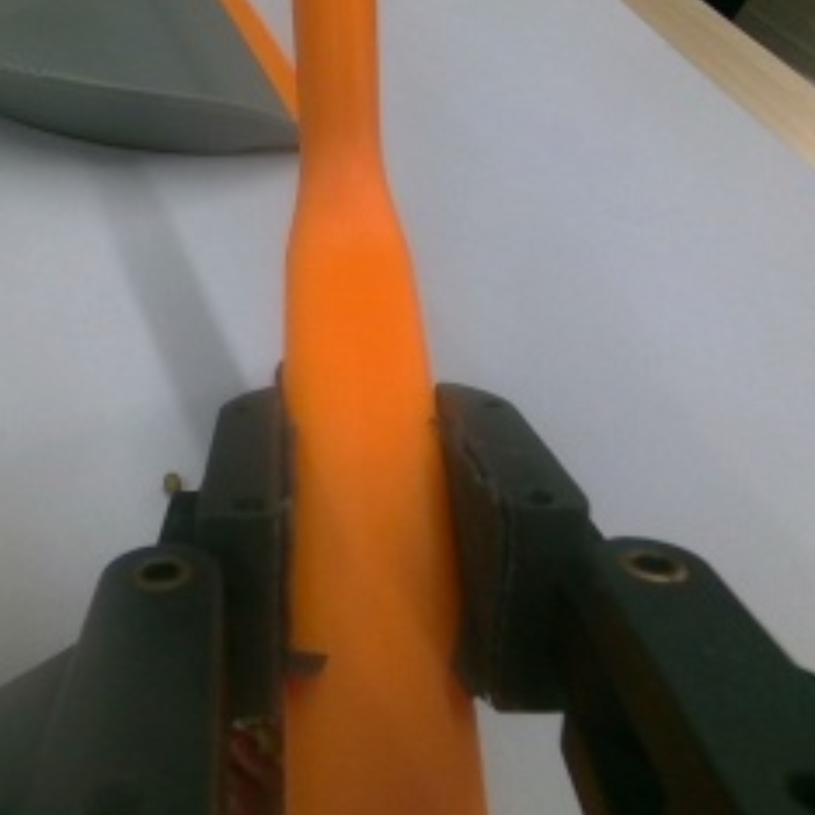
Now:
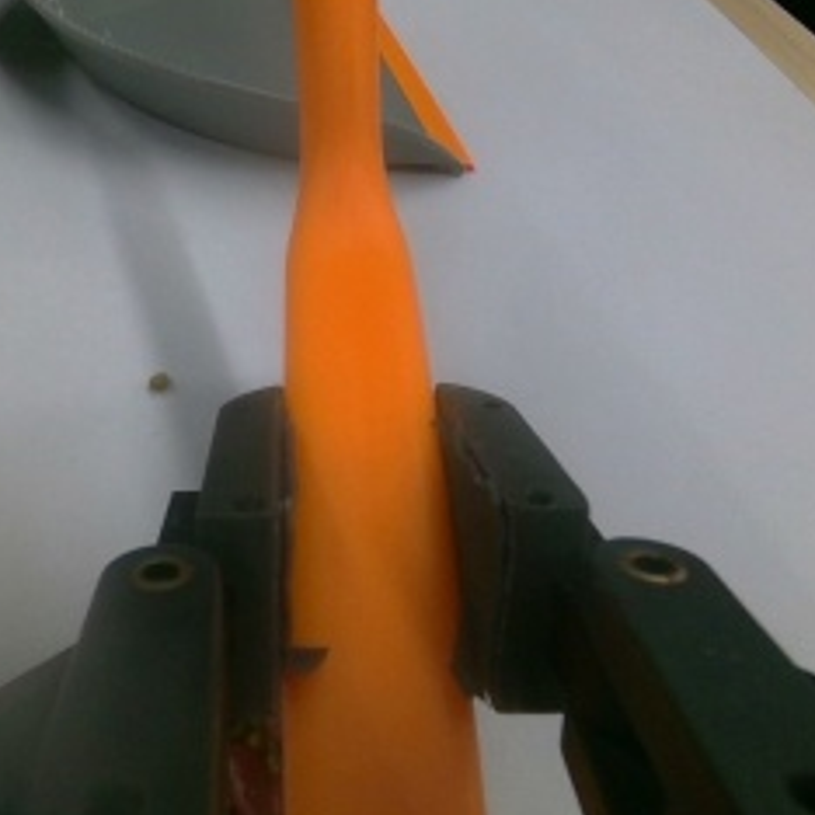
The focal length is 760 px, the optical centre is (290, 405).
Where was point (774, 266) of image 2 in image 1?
[645, 218]
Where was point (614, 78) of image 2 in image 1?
[488, 47]
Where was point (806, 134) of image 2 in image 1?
[678, 87]
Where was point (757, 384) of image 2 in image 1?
[625, 335]
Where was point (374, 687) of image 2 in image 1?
moved
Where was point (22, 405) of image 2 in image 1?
out of view
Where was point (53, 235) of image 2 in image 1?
out of view
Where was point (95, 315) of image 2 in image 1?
out of view
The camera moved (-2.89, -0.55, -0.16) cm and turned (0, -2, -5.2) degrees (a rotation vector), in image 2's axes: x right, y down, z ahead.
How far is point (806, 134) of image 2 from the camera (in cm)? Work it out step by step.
Match in image 1: (678, 87)
Lens distortion: small
Without the rotation = (678, 87) rotated by (0, 2, 5.2) degrees = (740, 119)
Shift in x = 740 - 806 = -66 px
Pixels from centre = 740 - 290 = 450 px
Depth = (focal length * move right - pixels from centre * move ahead) / shift = (760 * (-2.89) - 450 * (-0.16)) / (-66) = (-2196.4 - (-72)) / (-66) = -2124.4 / (-66) = 32.2 cm
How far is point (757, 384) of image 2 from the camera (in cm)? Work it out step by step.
Match in image 1: (625, 335)
Lens distortion: small
Without the rotation = (625, 335) rotated by (0, 2, 5.2) degrees = (662, 366)
Shift in x = 662 - 757 = -95 px
Pixels from centre = 662 - 290 = 372 px
Depth = (focal length * move right - pixels from centre * move ahead) / shift = (760 * (-2.89) - 372 * (-0.16)) / (-95) = (-2196.4 - (-59.52)) / (-95) = -2136.88 / (-95) = 22.5 cm
